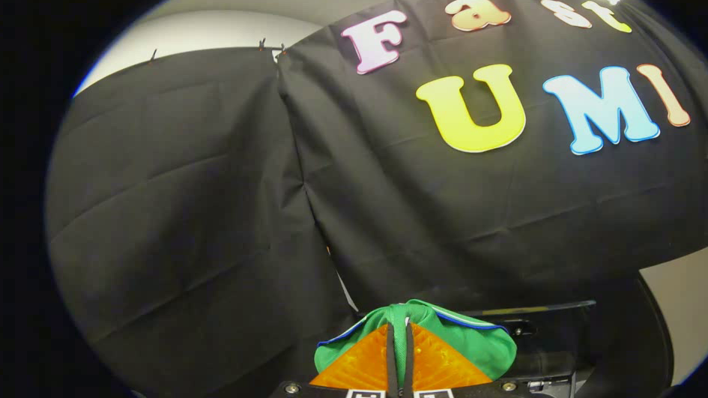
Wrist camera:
Is the surface at column 345, row 101 further back in the scene than the black cloth wall at column 219, row 205? (Y/N)
Answer: Y
distance the surface at column 297, row 184 and the black cloth wall at column 219, row 205
Reply in plain English.
Answer: A straight line from the surface at column 297, row 184 to the black cloth wall at column 219, row 205 would be 27.0 cm long.
Is the surface at column 249, row 131 more in the foreground than the surface at column 575, row 88? (Y/N)
Answer: N
Is the surface at column 368, row 130 less than 150 cm out from the lens? (Y/N)
Answer: Y
